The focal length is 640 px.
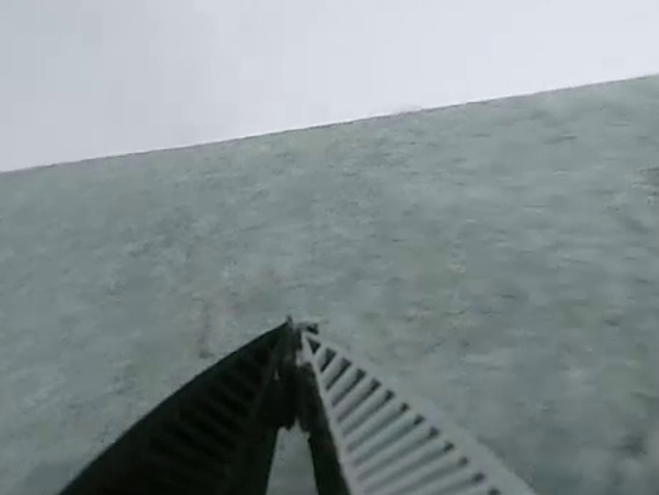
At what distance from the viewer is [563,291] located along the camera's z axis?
0.287 meters

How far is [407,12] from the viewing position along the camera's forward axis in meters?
0.415

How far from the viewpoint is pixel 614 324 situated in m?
0.267

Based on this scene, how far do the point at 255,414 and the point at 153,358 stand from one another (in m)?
0.202

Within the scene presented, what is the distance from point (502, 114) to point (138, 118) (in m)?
0.254

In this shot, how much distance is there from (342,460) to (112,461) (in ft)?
0.107

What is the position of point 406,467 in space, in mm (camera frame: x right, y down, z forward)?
(11, 31, 91)

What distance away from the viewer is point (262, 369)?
118mm

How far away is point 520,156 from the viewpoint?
38.3 cm

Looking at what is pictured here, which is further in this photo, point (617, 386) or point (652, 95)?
point (652, 95)

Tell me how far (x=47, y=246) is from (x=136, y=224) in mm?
54

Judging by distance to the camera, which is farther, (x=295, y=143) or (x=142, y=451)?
(x=295, y=143)

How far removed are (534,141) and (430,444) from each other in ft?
1.094

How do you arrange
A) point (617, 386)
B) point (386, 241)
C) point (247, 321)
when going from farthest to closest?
point (386, 241) > point (247, 321) > point (617, 386)

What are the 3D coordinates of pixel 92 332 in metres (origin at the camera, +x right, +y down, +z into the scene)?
(-0.116, 0.042, 0.315)

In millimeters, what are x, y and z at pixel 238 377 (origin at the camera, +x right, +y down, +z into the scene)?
(-16, 23, 114)

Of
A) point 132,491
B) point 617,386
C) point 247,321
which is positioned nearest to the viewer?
point 132,491

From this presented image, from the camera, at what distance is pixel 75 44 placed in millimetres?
427

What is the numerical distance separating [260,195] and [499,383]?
19.8 cm

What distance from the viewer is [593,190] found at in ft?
1.130

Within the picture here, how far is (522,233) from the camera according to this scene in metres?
0.325

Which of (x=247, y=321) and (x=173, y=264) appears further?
(x=173, y=264)

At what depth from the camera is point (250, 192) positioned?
0.398 meters
